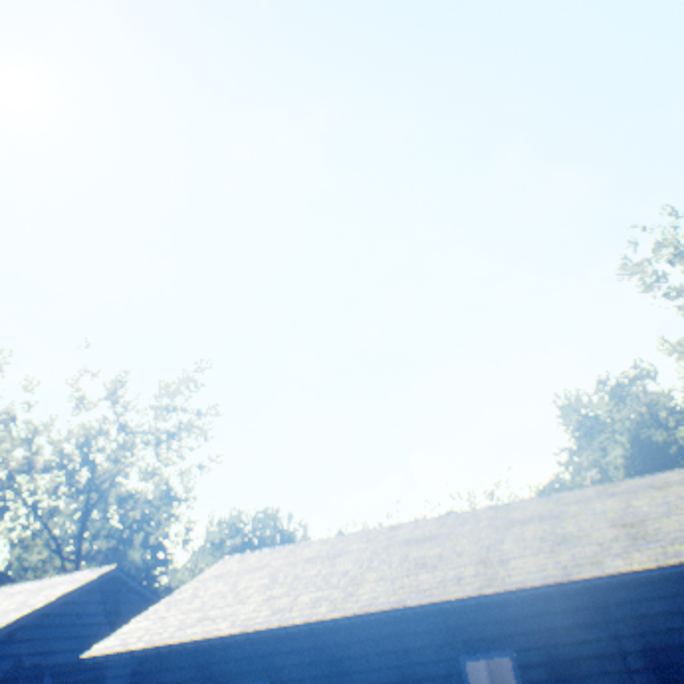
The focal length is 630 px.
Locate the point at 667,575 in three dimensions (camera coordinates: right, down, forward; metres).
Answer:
(5.80, 4.06, 12.24)

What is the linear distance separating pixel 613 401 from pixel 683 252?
49661 millimetres

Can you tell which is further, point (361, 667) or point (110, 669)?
point (110, 669)

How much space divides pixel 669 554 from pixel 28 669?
47.7 feet

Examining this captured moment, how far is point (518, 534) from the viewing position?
592 inches

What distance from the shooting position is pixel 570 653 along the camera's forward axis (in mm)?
12415

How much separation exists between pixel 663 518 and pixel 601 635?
9.07ft

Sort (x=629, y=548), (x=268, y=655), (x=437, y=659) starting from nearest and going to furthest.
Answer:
(x=629, y=548) < (x=437, y=659) < (x=268, y=655)

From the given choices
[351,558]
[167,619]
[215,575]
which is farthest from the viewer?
[215,575]

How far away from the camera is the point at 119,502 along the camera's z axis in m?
44.3

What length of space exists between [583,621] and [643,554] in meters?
1.74

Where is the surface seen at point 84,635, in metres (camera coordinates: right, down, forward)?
(-7.00, 7.71, 18.17)

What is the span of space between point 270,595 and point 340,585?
1.73 meters

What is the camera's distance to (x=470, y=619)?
13.1 m

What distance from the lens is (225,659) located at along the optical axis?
1454cm

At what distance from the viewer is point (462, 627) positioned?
13.1 meters

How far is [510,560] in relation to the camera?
43.9 ft

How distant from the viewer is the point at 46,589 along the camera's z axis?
1799cm

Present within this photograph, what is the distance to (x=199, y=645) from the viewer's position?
14.8 metres

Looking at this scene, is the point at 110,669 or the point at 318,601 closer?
the point at 318,601

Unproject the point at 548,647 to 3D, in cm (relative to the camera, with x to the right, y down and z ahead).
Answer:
(373, 541, 1256)

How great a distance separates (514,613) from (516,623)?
6.4 inches

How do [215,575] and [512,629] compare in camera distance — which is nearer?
[512,629]
